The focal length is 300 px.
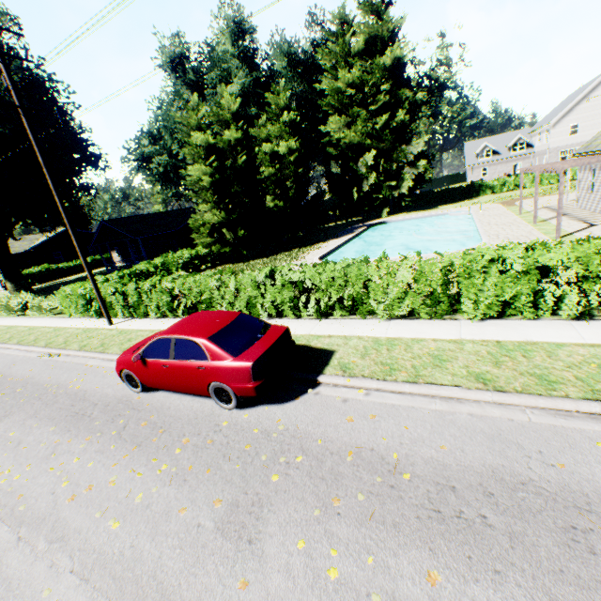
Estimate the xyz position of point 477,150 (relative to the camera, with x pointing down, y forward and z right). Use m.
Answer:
(-27.41, 55.00, 32.40)

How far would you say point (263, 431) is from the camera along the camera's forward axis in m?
5.53

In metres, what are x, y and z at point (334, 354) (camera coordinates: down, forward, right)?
(1.35, 7.50, 0.86)

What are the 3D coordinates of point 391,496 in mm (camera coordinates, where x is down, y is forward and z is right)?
(2559, 3928, 1184)

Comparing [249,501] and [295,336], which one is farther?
[295,336]

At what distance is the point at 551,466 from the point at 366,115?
4113cm

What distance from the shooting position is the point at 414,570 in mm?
3131

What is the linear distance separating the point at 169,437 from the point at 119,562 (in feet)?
7.24

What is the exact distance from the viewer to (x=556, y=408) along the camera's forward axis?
4.77m

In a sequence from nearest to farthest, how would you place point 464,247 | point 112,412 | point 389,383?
point 389,383 → point 112,412 → point 464,247

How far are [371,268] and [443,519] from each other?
6.16m

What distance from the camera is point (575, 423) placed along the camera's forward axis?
4.47 m

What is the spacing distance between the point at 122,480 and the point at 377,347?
226 inches

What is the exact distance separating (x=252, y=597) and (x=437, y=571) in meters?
1.95

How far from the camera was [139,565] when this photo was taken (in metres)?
3.69

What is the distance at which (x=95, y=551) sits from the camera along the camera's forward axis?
3.96 m

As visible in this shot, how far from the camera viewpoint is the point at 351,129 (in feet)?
124

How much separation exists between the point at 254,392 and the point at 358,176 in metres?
38.0

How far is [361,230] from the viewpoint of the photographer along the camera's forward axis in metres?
30.2

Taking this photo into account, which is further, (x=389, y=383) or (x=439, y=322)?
(x=439, y=322)

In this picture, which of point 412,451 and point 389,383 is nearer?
point 412,451

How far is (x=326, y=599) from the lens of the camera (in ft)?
9.98

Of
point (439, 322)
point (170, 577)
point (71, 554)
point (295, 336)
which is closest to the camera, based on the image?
point (170, 577)
